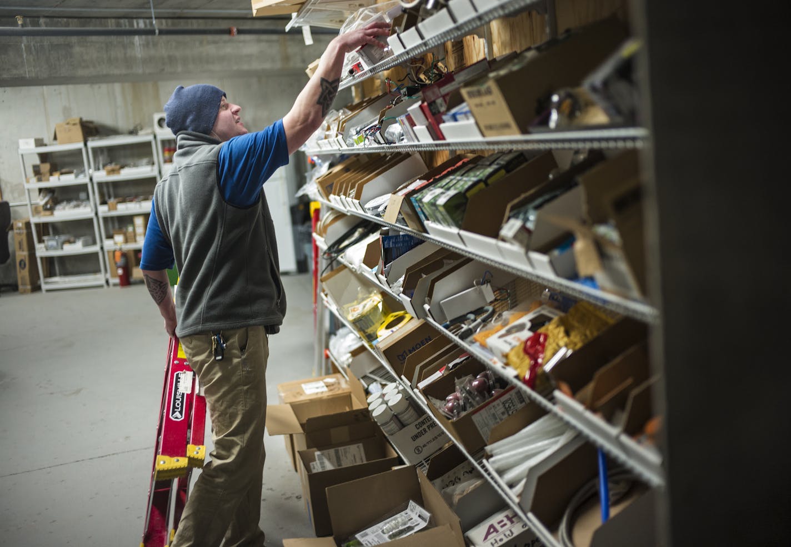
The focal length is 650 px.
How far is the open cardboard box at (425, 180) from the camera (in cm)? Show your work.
Opposite edges: (464, 154), (410, 229)
Actual size: about 33.9 cm
Size in the image = sqrt((464 - 410)^2 + (229 - 154)^2) = 92 px
Distance = focal length * actual size / size in the image = 650 * 33.9 / 92 = 239.5 cm
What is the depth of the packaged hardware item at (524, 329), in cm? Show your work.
Opposite edges: (492, 353), (548, 306)
Actual size: about 21.7 cm
Size in the image = sqrt((548 - 492)^2 + (353 - 306)^2) = 73 px
Distance = focal length * actual size / size in the image = 650 * 21.7 / 73 = 193.2 cm
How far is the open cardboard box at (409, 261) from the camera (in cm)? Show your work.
Opposite edges: (386, 281), (434, 243)
Actual size: about 25.6 cm
Size in the image = sqrt((434 - 386)^2 + (281 - 243)^2) = 61 px
Distance = focal length * actual size / size in the image = 650 * 25.6 / 61 = 272.8 cm
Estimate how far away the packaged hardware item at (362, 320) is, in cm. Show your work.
Opposite edges: (357, 299), (376, 339)
Actual size: about 21.8 cm
Size in the image = sqrt((376 - 357)^2 + (339 - 299)^2) = 44 px
Distance = focal length * actual size / size in the image = 650 * 21.8 / 44 = 322.0 cm
